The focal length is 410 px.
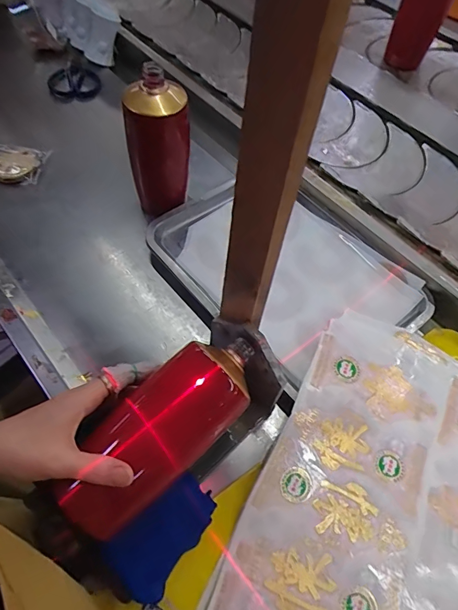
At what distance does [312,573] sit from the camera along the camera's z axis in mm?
391

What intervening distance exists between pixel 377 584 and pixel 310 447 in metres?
0.13

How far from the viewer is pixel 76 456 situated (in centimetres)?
31.7

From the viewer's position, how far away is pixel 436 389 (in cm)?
49.4

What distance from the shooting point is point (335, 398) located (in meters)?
0.46

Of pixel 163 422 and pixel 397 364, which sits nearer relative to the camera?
pixel 163 422

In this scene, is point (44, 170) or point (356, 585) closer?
point (356, 585)

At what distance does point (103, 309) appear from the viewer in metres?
0.54

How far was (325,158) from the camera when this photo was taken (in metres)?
0.68

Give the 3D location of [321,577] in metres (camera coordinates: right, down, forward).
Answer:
(0.088, 0.258, 0.390)

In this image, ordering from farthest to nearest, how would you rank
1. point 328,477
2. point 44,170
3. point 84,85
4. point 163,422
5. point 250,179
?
point 84,85 > point 44,170 > point 328,477 > point 163,422 > point 250,179

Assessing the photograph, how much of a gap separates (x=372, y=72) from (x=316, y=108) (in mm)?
730

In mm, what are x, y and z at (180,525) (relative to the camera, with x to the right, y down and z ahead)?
(-44, 202, 376)

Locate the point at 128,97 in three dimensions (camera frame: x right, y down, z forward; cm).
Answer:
(-12.3, -25.3, 50.4)

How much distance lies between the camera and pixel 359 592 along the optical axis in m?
0.39

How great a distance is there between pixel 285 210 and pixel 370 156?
1.604 ft

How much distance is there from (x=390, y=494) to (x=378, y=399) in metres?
0.10

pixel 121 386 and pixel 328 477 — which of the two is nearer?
pixel 121 386

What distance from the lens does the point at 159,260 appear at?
57.1 cm

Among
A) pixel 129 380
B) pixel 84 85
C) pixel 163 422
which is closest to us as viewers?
pixel 163 422

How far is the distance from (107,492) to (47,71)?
85.0cm

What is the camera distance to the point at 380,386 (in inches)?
18.96

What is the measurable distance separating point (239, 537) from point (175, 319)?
259mm
